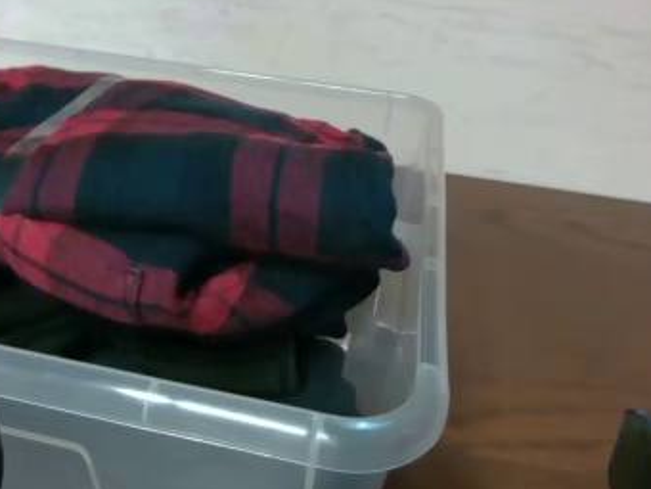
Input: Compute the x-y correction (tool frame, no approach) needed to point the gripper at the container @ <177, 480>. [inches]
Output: 1.6 left; 3.1 down
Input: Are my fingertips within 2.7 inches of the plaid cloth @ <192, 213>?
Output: No
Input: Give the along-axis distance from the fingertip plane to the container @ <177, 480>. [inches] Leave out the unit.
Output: 2.8
